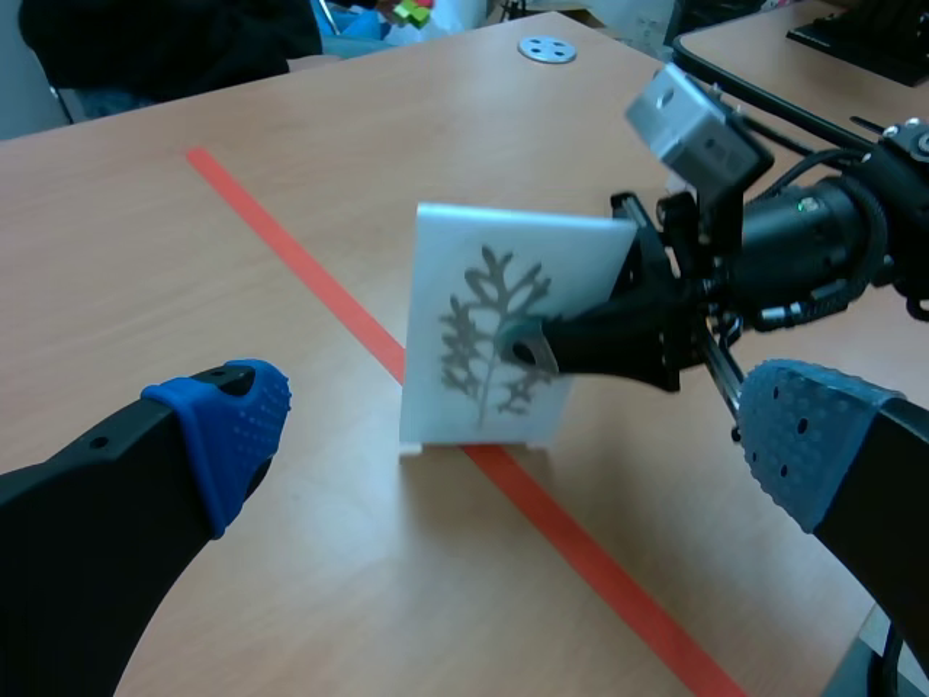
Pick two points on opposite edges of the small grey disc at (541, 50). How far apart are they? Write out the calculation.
Physical span ≈ 7.0 cm
Opposite edges: (518, 50), (575, 50)
Span in pixels = 575 − 518 = 57 px
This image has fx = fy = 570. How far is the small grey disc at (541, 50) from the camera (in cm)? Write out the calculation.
Depth = focal length × physical span / span in pixels = 570 × 7.0 / 57 = 70.0 cm
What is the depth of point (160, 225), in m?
0.41
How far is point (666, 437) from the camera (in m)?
0.35
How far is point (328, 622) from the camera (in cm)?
26.5
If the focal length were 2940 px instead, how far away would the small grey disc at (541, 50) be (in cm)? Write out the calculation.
Depth = focal length × physical span / span in pixels = 2940 × 7.0 / 57 = 361.1 cm
